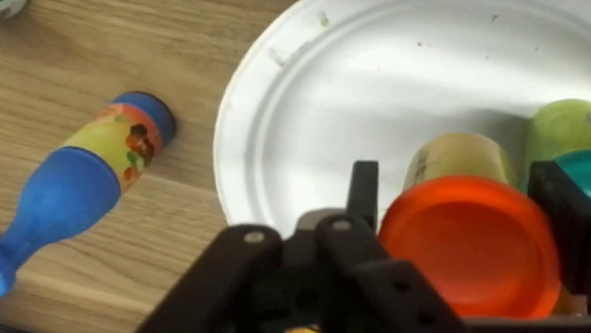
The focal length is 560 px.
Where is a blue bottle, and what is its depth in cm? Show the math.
Pixel: (79, 181)
Opposite edges: (39, 166), (91, 225)
Size in the image = √((91 - 39)² + (225 - 166)²) = 79 px
Real size ≈ 3.0 cm
Distance from the camera = focal length · real size / size in the image = 560 · 3.0 / 79 = 21.3 cm
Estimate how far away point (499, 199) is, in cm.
14.1
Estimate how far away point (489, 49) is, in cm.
22.5
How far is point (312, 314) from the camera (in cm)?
11.9
